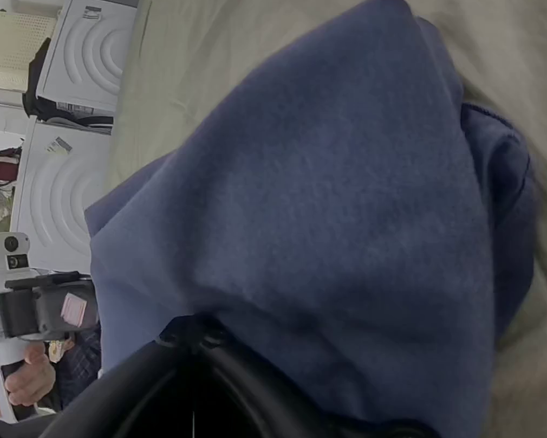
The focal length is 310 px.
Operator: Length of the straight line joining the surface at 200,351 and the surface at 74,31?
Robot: 1.410 metres.
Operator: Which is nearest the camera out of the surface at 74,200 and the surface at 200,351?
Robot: The surface at 200,351.
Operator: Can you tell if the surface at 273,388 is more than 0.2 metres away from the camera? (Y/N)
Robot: N.
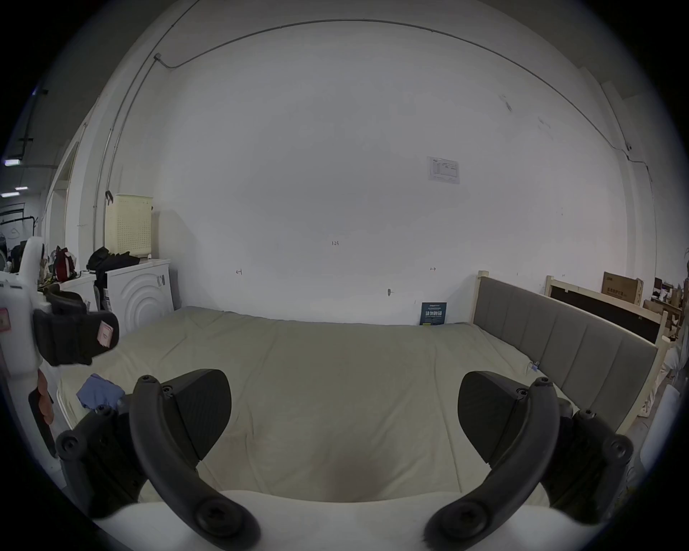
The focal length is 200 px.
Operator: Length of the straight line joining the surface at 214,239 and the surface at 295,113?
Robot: 1.026 metres.
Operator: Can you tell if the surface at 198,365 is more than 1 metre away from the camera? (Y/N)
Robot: N.
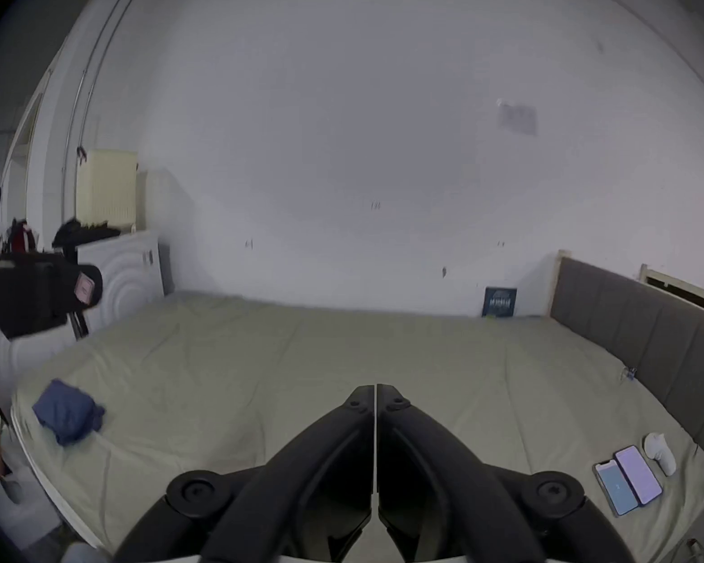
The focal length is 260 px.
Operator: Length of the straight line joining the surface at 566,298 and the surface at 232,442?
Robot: 1.294 metres.
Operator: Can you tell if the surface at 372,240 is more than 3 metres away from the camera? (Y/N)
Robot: N.
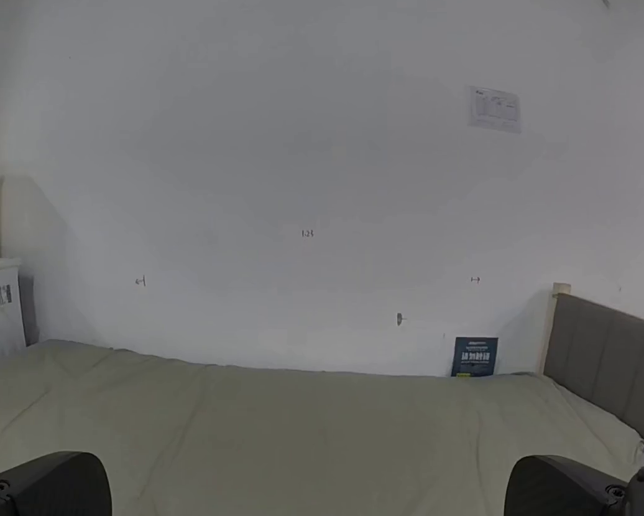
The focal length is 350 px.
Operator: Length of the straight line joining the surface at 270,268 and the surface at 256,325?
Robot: 0.213 metres.
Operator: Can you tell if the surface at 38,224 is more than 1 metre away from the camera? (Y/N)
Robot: Y.
